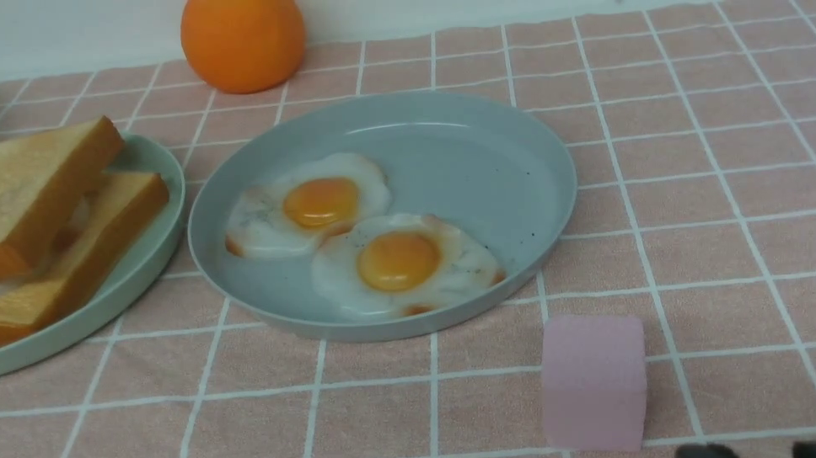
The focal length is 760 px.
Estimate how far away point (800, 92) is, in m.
0.423
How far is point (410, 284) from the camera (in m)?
0.334
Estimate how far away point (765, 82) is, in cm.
43.5
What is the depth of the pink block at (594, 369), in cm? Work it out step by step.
Actual span: about 4.8 cm
Edges: (594, 316), (594, 450)
Apparent span = 450 - 316 = 134 px
Depth = focal length * actual span / apparent span = 760 * 4.8 / 134 = 27.2 cm
